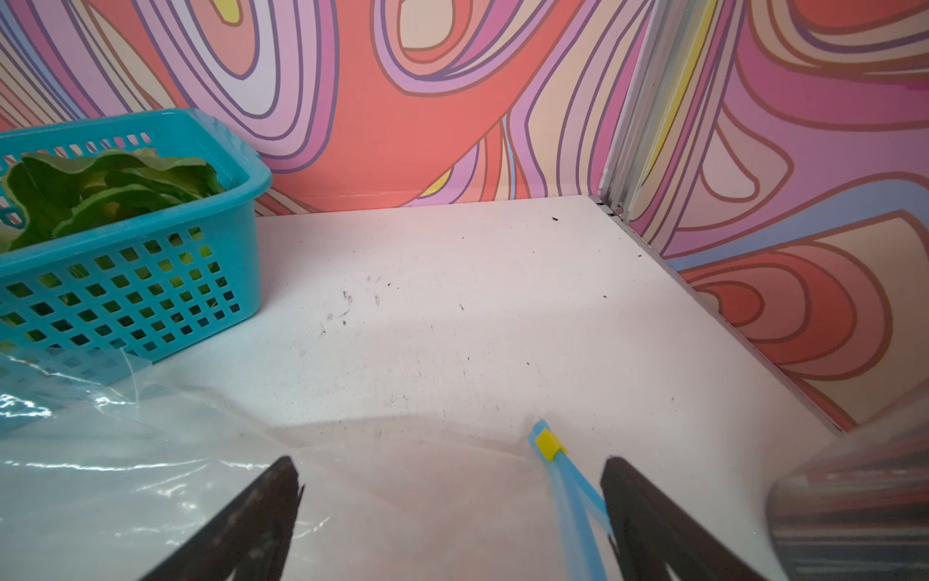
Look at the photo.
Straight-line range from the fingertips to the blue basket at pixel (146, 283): 0.214 m.
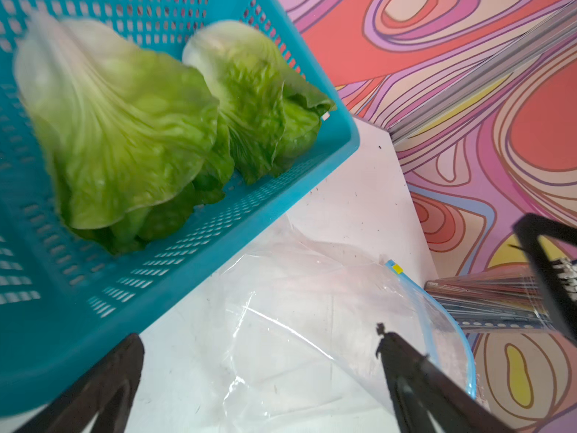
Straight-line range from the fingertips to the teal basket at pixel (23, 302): 0.143 m.
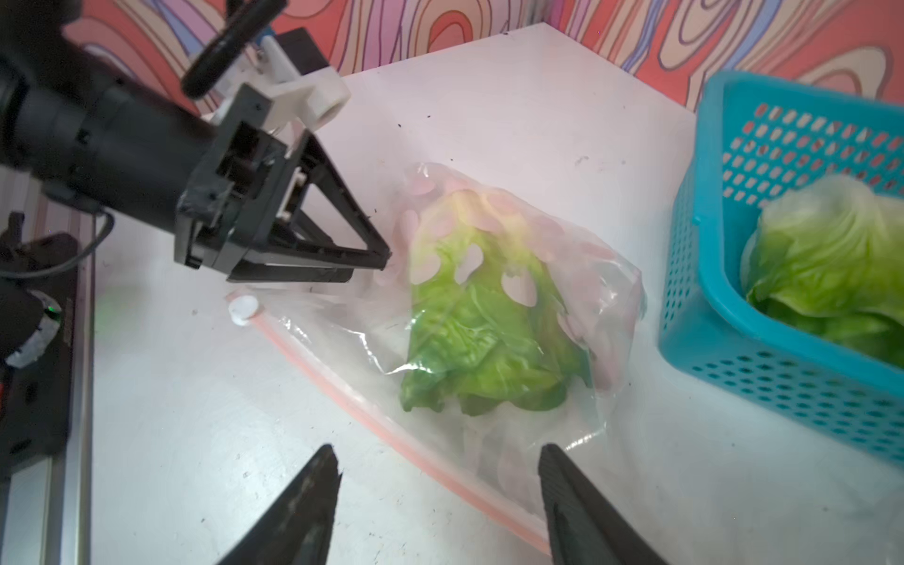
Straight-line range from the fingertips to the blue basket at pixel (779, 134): 0.408 m.
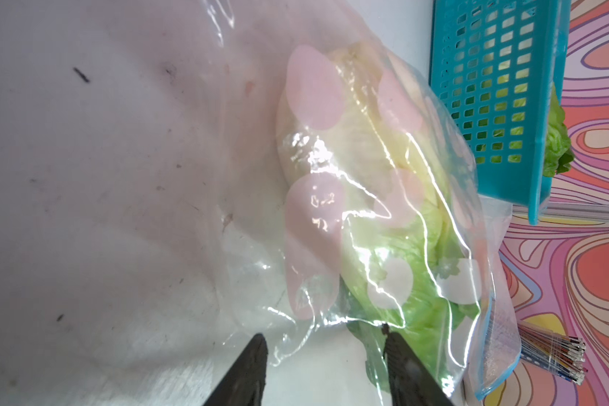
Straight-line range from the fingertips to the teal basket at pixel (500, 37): 0.267 m.
